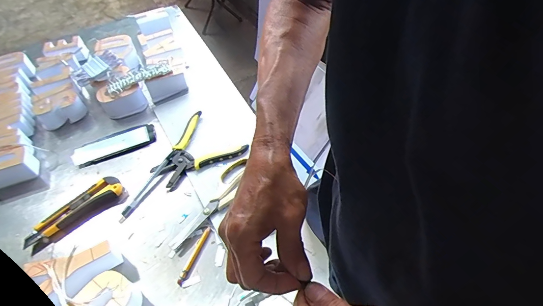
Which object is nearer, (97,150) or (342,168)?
(342,168)

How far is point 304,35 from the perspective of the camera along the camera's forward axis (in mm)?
367

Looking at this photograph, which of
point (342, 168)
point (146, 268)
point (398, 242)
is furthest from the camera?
point (146, 268)

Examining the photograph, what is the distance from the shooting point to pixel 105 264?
1.519ft

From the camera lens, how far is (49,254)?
0.49 metres

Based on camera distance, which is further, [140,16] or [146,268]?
[140,16]

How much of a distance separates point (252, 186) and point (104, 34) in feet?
2.74

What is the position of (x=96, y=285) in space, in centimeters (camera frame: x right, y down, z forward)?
(-22.6, 17.0, 41.1)

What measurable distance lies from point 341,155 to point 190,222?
0.30 meters

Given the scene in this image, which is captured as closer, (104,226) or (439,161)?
(439,161)

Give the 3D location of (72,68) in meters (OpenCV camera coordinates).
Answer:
(-0.448, -0.189, 0.716)

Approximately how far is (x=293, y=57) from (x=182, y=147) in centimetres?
31.7

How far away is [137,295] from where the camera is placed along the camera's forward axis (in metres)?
0.44

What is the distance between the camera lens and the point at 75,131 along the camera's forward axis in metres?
0.65

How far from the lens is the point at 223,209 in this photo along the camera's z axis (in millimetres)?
511

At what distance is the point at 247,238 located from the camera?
0.845 ft

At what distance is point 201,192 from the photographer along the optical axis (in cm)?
53.6

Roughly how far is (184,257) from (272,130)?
280 mm

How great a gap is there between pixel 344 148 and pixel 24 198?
0.56 meters

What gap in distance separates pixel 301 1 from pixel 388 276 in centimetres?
30.5

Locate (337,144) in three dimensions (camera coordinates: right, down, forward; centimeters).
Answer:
(6.4, -0.8, 30.5)

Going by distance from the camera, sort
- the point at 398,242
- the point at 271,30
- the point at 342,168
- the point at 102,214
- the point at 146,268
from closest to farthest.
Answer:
the point at 398,242
the point at 342,168
the point at 271,30
the point at 146,268
the point at 102,214

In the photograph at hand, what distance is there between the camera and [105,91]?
657mm
